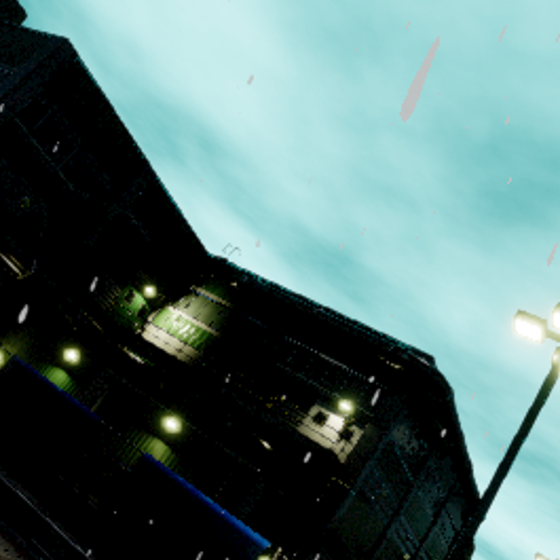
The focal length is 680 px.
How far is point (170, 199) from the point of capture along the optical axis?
38.7 meters

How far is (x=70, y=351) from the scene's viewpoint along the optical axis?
30188 millimetres

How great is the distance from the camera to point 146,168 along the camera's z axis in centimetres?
3625

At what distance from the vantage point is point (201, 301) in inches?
1603

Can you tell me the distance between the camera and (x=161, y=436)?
87.3 ft

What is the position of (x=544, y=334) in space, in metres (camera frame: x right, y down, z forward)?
(5.71, 1.15, 14.40)

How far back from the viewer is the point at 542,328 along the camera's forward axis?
14.2m

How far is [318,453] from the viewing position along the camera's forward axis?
2917 cm

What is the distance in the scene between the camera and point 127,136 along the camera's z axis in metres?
34.8

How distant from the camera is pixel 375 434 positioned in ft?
106
